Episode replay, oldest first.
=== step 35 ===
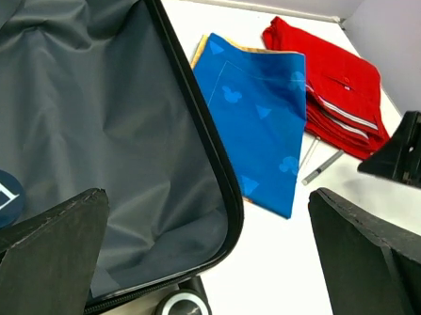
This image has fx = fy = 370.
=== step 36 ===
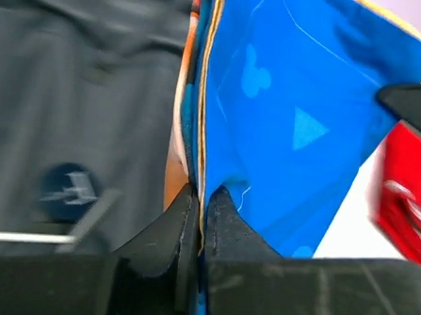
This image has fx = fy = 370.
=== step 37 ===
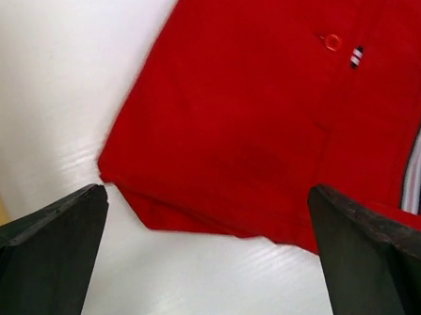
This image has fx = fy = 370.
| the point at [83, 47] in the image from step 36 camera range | 482 millimetres. |
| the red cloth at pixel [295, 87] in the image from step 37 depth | 292 millimetres. |
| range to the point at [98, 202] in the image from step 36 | 129 millimetres. |
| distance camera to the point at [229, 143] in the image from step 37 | 279 millimetres. |
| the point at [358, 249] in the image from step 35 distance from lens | 95 millimetres. |
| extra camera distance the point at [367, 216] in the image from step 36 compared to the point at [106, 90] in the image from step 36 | 100 millimetres. |
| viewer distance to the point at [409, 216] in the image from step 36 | 600 millimetres. |
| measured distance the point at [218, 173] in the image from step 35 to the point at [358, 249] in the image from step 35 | 290 millimetres. |
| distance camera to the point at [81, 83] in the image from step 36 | 483 millimetres. |
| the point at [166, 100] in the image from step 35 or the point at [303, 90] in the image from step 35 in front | The point at [166, 100] in the image from step 35. |
